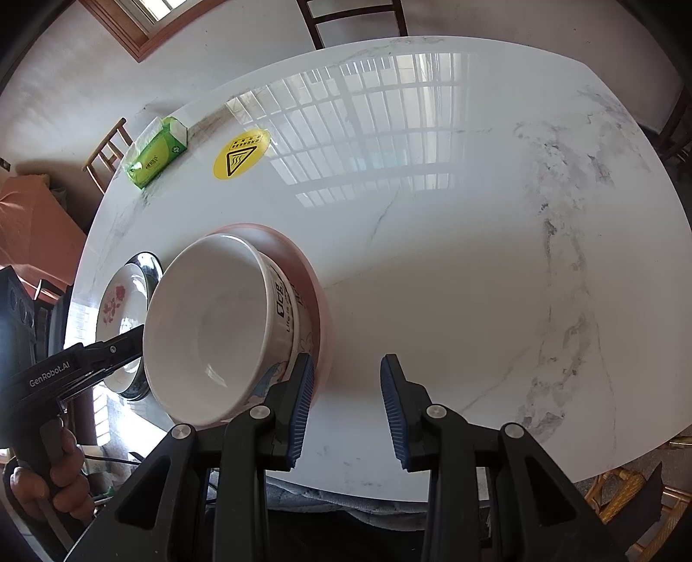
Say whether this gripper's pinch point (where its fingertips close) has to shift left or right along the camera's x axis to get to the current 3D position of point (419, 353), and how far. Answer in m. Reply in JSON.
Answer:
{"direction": "right", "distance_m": 0.056}

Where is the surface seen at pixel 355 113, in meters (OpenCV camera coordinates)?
(0.014, -0.233, 0.287)

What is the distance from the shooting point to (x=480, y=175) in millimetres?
218

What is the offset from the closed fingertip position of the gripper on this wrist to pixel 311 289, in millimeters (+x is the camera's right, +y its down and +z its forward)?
(-19, -39, 17)

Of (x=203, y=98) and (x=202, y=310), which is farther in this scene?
(x=203, y=98)

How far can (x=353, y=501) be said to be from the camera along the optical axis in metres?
0.19

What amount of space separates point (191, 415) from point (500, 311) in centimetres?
23.0

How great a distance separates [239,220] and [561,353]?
34.8 cm

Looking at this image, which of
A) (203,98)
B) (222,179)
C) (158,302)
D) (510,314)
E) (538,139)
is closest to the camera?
(158,302)

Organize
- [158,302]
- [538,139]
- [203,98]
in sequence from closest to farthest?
[158,302] → [538,139] → [203,98]

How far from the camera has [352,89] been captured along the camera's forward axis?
306 mm

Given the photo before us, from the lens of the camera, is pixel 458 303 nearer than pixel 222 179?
Yes

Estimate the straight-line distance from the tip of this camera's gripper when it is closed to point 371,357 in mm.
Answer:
78

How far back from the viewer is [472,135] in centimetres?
23.3

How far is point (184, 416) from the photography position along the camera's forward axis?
12.6 centimetres

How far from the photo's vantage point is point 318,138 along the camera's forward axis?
28.7cm

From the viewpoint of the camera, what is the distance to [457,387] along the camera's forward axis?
179 millimetres

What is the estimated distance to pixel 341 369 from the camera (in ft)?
0.68

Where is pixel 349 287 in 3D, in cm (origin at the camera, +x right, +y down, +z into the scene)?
(0.4, -0.5, 22.4)

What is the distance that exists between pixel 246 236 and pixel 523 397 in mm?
235

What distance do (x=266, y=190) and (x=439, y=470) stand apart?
0.30m

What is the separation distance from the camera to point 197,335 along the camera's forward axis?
17.3cm

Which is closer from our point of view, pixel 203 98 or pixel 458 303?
pixel 458 303

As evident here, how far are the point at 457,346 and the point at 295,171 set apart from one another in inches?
9.77

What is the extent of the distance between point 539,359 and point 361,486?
0.18 metres

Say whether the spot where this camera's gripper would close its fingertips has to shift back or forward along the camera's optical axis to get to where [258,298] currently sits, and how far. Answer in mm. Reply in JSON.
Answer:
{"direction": "forward", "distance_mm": 41}

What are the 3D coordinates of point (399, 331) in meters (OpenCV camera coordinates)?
(0.043, 0.030, 0.203)
